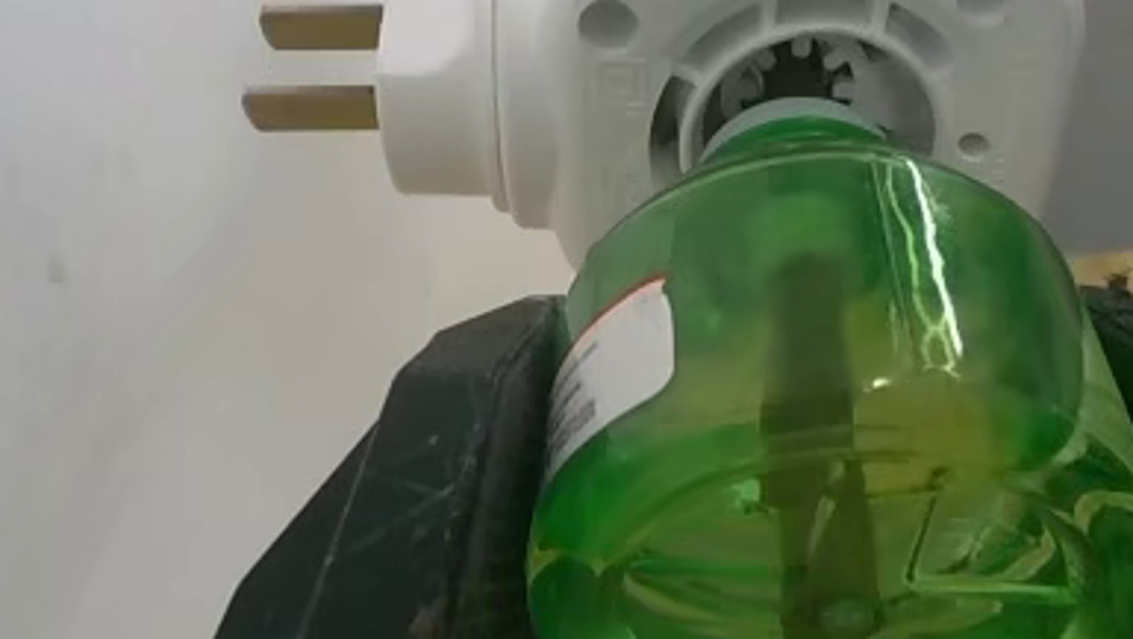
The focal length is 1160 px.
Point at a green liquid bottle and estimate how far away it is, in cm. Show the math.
Position in the image: (849, 528)
Opposite edges: (548, 444), (1128, 422)
Span in the image = √((1128 - 548)² + (444 - 422)²) = 580 px
Real span ≈ 3.8 cm
Distance = focal length · real span / span in the image = 1160 · 3.8 / 580 = 7.6 cm
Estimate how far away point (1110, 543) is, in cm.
7.3
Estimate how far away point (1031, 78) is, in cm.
12.2
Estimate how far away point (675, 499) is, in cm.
7.1
